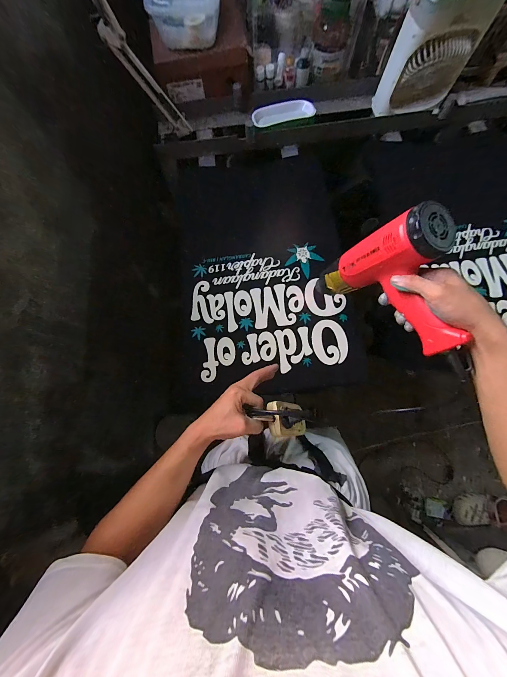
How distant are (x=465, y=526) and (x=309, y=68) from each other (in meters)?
1.944

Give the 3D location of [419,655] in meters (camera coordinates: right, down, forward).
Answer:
(0.107, 0.204, 0.168)

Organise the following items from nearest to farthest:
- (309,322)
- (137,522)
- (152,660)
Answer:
1. (152,660)
2. (137,522)
3. (309,322)

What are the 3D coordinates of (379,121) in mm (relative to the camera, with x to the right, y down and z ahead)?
(377, -652, 776)

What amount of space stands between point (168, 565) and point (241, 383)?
0.248 m

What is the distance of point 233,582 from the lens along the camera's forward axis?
21.3 centimetres

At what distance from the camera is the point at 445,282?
0.325 meters

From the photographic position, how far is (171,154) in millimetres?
790

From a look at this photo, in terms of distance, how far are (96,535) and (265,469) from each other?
248 mm

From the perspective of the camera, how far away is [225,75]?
756mm

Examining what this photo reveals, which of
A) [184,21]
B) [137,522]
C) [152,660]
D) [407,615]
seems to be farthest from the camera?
[184,21]

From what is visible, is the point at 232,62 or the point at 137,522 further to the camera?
the point at 232,62

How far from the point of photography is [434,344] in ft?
1.132

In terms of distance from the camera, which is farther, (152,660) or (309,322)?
(309,322)

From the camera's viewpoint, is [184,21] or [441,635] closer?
[441,635]

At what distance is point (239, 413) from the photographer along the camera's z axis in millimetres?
394

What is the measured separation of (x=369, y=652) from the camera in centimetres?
17.0

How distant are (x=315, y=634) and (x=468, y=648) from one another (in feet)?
0.322

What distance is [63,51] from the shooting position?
0.744 metres

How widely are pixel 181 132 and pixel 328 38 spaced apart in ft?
1.573

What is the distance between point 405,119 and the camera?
0.773m

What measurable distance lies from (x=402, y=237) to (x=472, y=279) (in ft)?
1.442

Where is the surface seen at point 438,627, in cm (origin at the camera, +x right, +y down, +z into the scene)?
(13.0, 20.2, 18.2)
